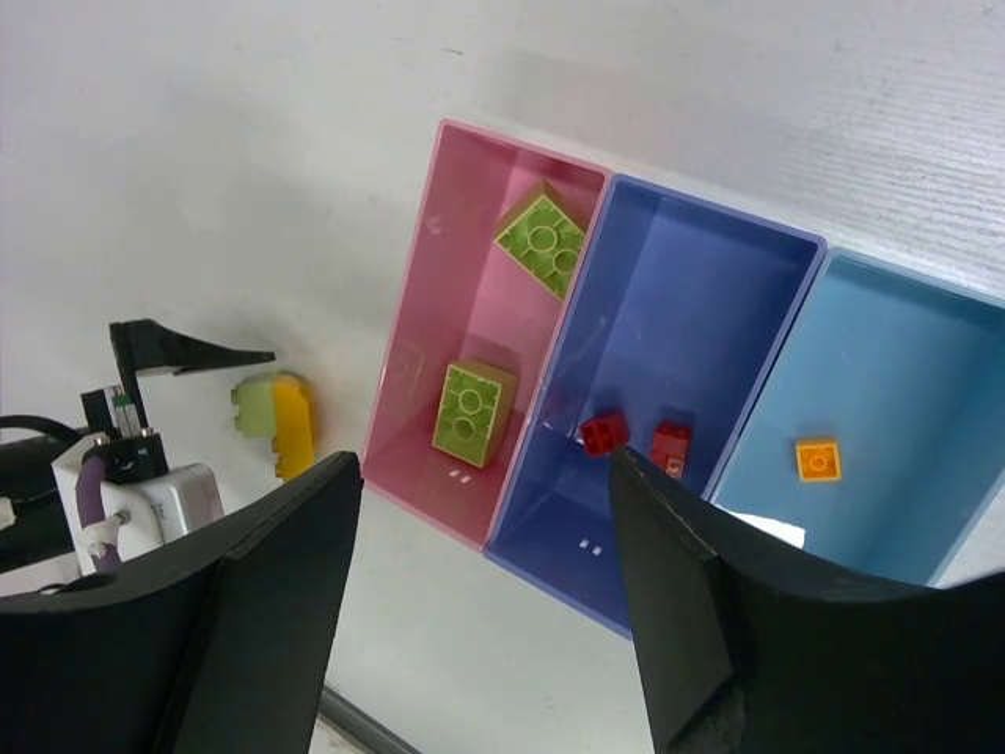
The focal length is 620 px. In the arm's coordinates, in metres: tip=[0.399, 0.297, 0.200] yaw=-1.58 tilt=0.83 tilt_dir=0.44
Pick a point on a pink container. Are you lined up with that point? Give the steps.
Pink container: pixel (473, 305)
Where the gripper would land if it went straight down: (645, 375)
Offset right in the image ≈ -0.092 m
Offset up in the image ≈ 0.033 m
Image right, in the arm's axes = (cos(yaw), sin(yaw)) = (cos(-1.58), sin(-1.58)) = (-0.009, -1.000)
Image up, in the arm's axes = (-sin(yaw), cos(yaw)) = (1.000, -0.009)
Move = offset right · image right + offset up · image up = -0.092 · (-0.009, -1.000) + 0.033 · (1.000, -0.009) = (0.034, 0.092) m
Target = tip + move = (0.399, 0.297) + (0.034, 0.092) = (0.433, 0.389) m
Distance to move = √(0.034² + 0.092²) = 0.098 m
Lined up (within 0.02 m)? 0.098 ≥ 0.02, so no
